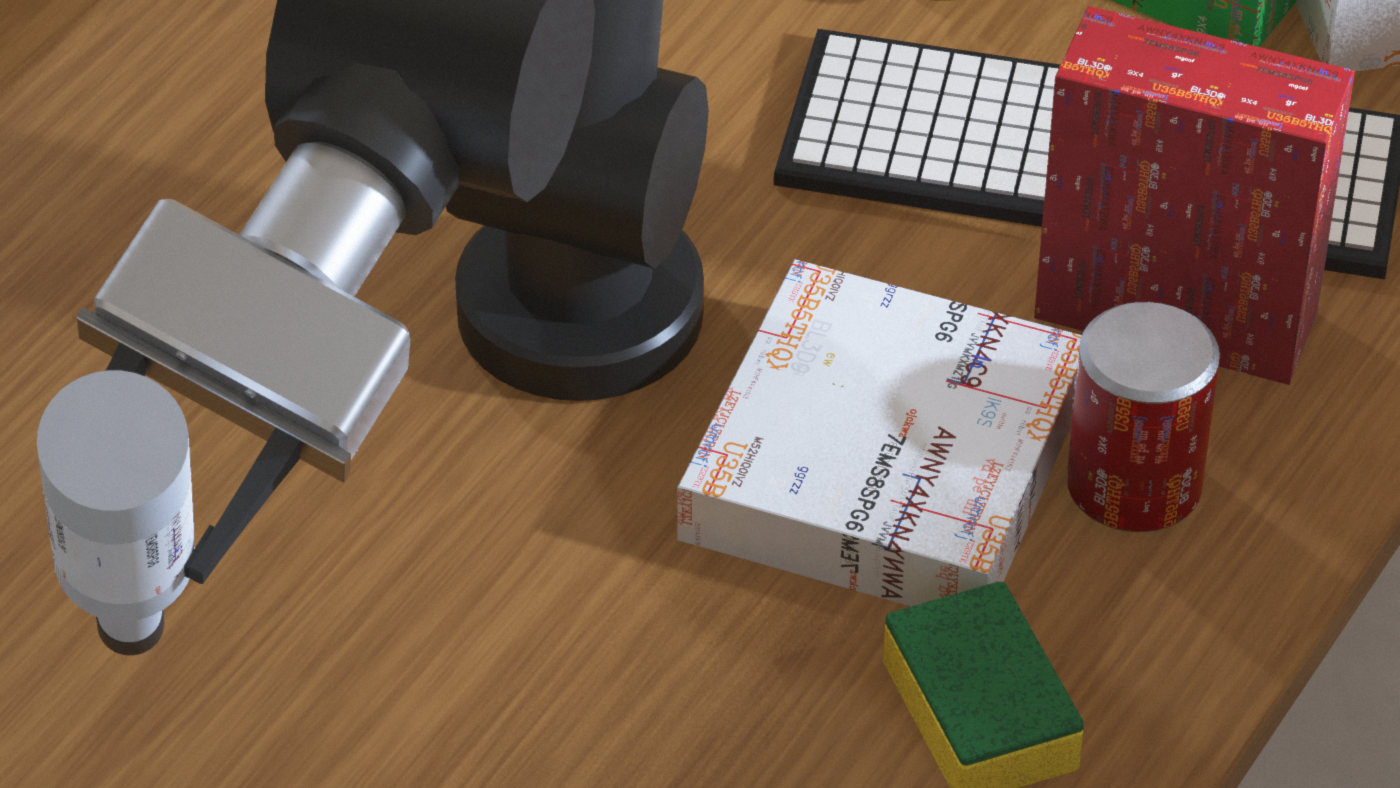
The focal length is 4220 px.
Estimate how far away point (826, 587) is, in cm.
226.0
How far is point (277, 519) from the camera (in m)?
2.293
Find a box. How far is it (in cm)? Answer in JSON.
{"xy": [881, 439], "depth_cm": 227.5}
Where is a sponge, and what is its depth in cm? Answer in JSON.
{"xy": [982, 690], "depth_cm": 216.2}
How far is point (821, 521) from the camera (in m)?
2.234
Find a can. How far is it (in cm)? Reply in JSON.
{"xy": [1142, 416], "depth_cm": 221.8}
